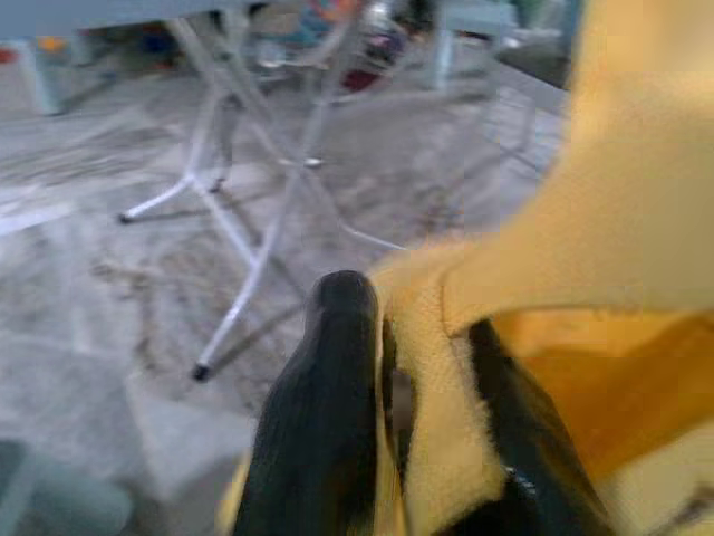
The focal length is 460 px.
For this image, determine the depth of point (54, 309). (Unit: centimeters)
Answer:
95.5
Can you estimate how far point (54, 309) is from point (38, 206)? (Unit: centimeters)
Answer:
38.2
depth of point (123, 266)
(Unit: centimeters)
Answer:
104.5
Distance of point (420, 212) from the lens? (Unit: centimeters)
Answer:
123.8
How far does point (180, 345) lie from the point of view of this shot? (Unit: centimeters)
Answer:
91.4
